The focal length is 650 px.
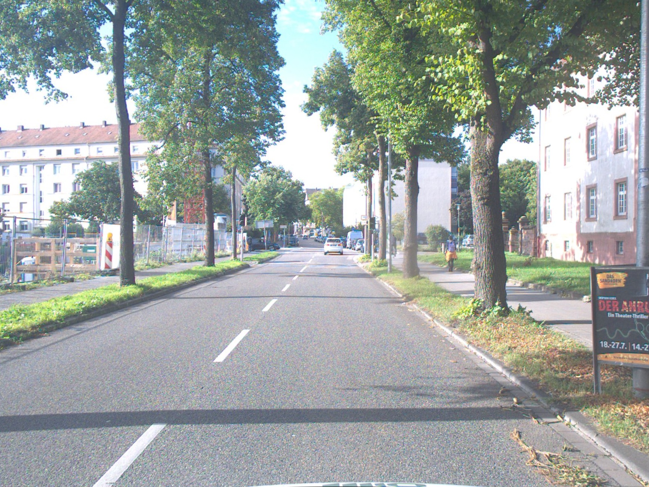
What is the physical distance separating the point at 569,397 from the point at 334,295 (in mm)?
12501

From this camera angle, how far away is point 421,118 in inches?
872

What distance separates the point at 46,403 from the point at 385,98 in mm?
20367

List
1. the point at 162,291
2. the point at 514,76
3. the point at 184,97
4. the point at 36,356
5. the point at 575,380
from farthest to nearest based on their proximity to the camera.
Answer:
the point at 184,97 > the point at 162,291 > the point at 514,76 > the point at 36,356 > the point at 575,380

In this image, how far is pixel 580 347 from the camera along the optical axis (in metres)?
8.62

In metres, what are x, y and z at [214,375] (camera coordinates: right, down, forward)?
(-1.24, 1.42, 7.42)

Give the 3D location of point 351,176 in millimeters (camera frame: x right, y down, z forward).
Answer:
(1936, -4504, 46325)

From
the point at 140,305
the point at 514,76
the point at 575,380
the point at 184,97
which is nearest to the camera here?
the point at 575,380

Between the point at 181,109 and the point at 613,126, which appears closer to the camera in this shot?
the point at 181,109

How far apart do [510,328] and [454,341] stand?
0.91 metres

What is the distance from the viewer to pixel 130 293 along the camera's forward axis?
664 inches

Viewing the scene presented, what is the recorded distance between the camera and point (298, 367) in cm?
794

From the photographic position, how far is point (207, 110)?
28268 mm

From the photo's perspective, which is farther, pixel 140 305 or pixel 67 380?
pixel 140 305

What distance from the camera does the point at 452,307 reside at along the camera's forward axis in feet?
44.9

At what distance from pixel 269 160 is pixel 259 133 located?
602cm

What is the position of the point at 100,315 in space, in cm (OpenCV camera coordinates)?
(-469, 145, 1386)

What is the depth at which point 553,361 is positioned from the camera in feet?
25.0

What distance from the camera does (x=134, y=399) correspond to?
6.40 metres

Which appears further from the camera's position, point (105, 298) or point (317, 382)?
point (105, 298)

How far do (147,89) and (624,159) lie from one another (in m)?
23.7

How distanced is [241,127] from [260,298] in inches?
551

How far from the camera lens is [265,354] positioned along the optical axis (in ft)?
28.6
